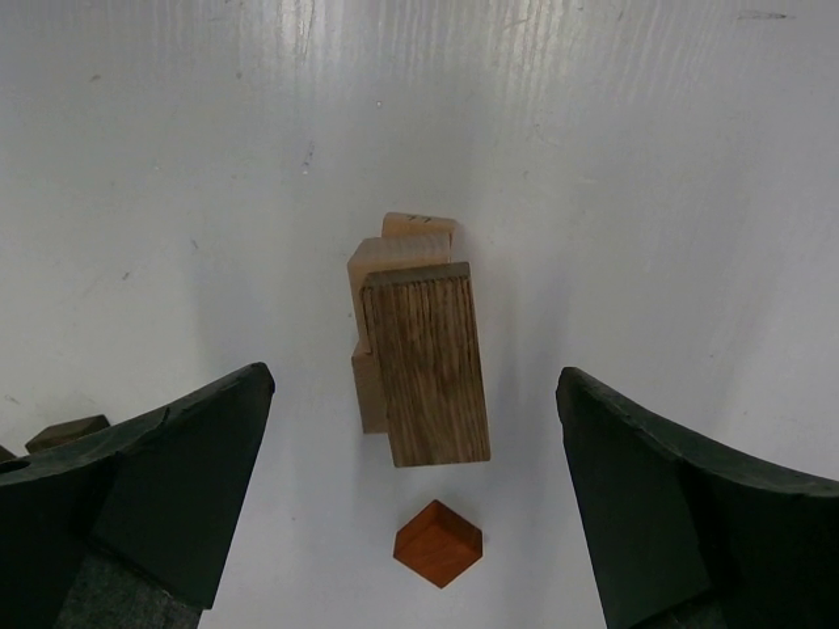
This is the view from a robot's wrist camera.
If the photo is revealed on screen with an upward wipe, which of the dark brown block at (68, 429) or the grained wood block at (417, 308) shows up first? The dark brown block
With depth measured from the camera, does `depth(the light tan block at (365, 370)) > depth(the dark brown block at (68, 429))` hold? No
For a vector drawn from the light tan block at (365, 370) to the dark brown block at (68, 429) in image coordinates, does its horizontal component point right or left? Left
To set a cup at the far left of the pair in the image, next to which object should it go, the grained wood block at (417, 308) or the dark brown block at (68, 429)? The dark brown block
If you crop this photo a little at a time from the bottom edge, which of the grained wood block at (417, 308) or the dark brown block at (68, 429) gets cut off first? The dark brown block
